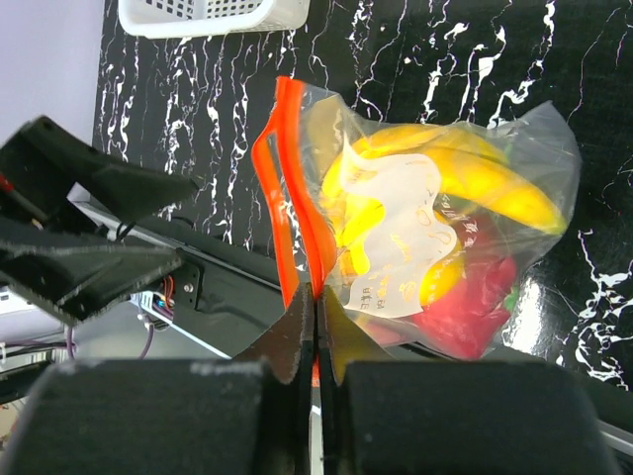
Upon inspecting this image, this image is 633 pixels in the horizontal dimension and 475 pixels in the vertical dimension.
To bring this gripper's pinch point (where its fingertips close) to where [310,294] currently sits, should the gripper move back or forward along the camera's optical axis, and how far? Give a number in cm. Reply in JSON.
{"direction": "back", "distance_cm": 1.8}

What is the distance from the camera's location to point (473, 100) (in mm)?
372

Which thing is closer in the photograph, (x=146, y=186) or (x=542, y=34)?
(x=146, y=186)

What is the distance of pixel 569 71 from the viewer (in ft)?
1.08

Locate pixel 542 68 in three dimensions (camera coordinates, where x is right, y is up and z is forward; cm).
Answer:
(19.8, 15.4, 34.1)

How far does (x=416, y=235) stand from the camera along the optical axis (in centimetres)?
25.0

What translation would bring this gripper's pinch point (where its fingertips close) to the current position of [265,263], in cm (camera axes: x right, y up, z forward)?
(-7.2, -1.0, 37.3)

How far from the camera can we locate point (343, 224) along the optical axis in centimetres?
24.7

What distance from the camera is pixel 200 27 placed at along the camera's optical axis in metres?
0.41

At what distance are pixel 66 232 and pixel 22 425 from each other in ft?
0.99

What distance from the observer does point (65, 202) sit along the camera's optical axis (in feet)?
0.94

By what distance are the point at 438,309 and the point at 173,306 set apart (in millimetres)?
481

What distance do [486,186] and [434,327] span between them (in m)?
0.10

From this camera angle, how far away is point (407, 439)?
1.18 inches

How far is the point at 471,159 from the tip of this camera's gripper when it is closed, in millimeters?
164

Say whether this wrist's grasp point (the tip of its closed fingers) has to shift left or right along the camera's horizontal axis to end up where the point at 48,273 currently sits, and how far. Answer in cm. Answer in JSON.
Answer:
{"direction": "left", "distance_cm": 16.8}

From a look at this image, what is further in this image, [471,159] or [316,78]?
[316,78]

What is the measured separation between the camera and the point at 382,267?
0.823 ft

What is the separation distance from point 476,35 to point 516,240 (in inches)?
8.88

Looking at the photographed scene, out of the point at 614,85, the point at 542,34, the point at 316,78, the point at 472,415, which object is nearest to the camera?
the point at 472,415

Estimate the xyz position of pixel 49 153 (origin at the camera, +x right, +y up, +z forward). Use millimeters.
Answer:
(-199, 65, 282)

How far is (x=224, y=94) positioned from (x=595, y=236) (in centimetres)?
47.5

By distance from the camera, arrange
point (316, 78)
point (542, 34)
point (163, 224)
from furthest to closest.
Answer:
point (163, 224) → point (316, 78) → point (542, 34)

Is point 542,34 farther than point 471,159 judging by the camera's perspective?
Yes

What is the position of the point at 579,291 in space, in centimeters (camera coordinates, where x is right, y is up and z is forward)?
(22.6, -4.3, 33.5)

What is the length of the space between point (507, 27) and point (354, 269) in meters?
0.28

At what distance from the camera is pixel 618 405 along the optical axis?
1.070 feet
